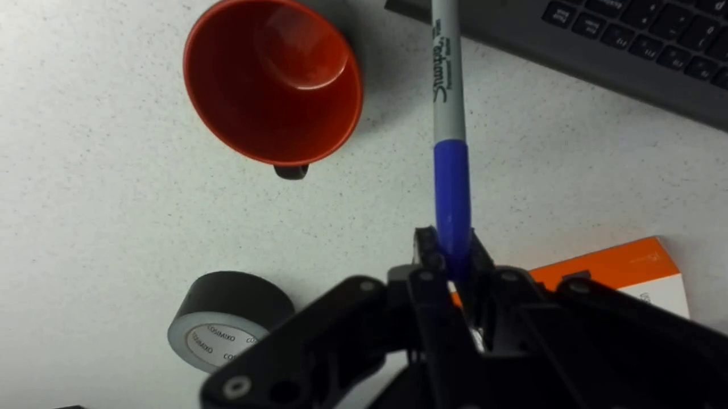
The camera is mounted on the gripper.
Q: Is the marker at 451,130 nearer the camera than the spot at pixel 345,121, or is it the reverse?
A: marker at 451,130
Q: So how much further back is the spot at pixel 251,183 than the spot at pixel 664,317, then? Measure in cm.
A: 23.6
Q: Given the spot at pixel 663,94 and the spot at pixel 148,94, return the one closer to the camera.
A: spot at pixel 663,94
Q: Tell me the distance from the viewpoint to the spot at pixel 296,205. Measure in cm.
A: 35.3
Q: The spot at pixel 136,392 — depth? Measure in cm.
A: 58.7
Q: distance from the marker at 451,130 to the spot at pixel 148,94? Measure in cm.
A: 24.8
